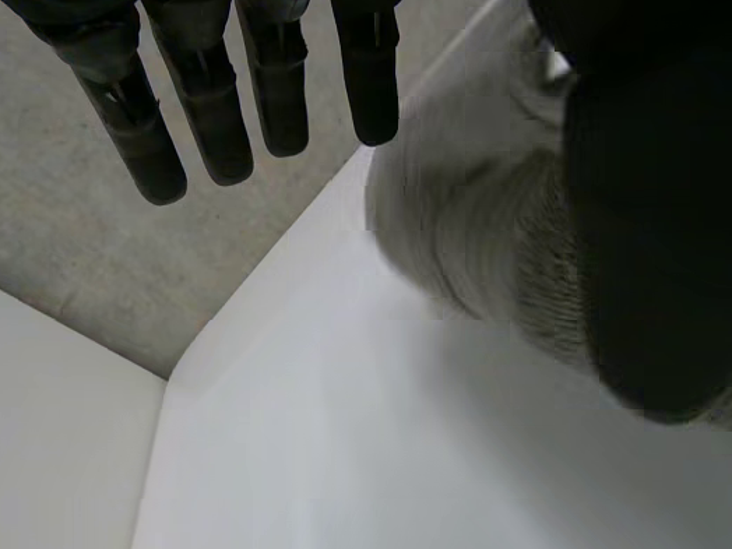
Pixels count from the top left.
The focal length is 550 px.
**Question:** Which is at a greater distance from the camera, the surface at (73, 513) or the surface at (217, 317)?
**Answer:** The surface at (217, 317).

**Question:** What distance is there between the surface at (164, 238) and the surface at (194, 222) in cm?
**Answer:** 3.8 cm.

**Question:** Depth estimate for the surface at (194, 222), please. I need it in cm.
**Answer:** 60.1 cm.

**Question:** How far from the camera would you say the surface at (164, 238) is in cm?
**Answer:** 60.2 cm.

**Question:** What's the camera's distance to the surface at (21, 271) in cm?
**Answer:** 58.7 cm.

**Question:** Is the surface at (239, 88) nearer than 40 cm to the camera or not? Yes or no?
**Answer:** No.

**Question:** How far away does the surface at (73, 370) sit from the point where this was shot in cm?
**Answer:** 56.6 cm.

